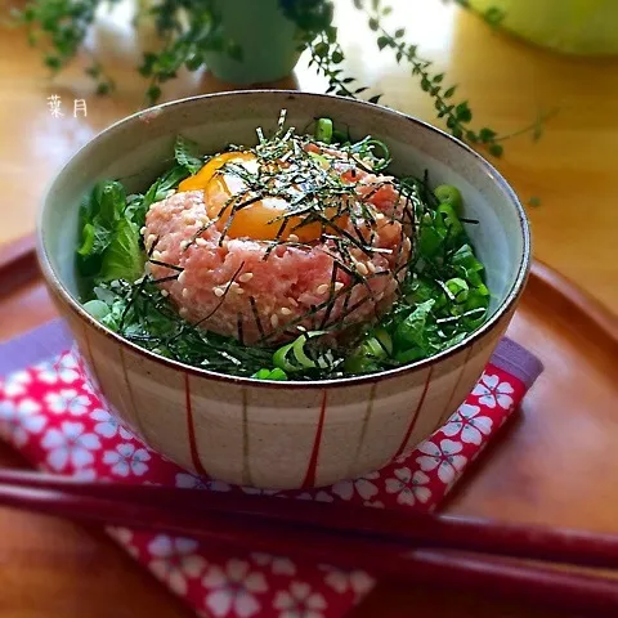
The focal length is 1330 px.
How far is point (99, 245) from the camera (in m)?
0.437
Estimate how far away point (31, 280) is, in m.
0.510
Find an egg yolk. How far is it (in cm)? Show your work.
Position in the image: (251, 213)
Edges: (195, 175), (318, 238)
Apparent size = sqrt((318 - 195)^2 + (238 - 175)^2) = 138 px
Physical size: about 4.3 cm
Depth = focal length * physical size / apparent size = 1330 * 4.3 / 138 = 41.4 cm
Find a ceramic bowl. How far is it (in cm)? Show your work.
Position in the image: (259, 407)
Edges: (43, 268), (498, 337)
Apparent size = sqrt((498 - 43)^2 + (337 - 268)^2) = 460 px
Physical size: about 13.6 cm
Depth = focal length * physical size / apparent size = 1330 * 13.6 / 460 = 39.3 cm
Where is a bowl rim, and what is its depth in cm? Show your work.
Position in the image: (295, 383)
Edges: (36, 243), (527, 263)
Apparent size = sqrt((527 - 36)^2 + (263 - 243)^2) = 491 px
Physical size: about 14.4 cm
Depth = focal length * physical size / apparent size = 1330 * 14.4 / 491 = 39.0 cm
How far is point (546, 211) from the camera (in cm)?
57.8
